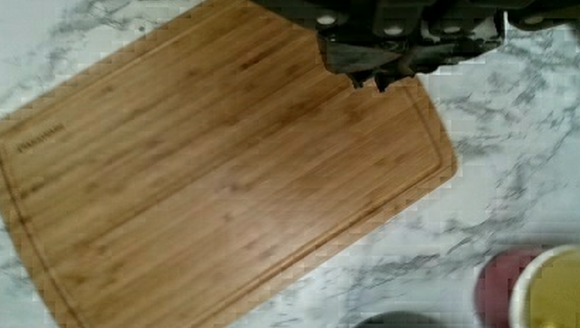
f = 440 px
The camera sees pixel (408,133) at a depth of 44.4 cm.
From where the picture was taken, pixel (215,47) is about 45.2 cm away.
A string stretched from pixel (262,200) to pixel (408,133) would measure 16.3 cm.
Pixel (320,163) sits 43.7 cm from the camera.
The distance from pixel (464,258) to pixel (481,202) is 6.0 cm.
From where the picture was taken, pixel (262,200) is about 43.1 cm away.
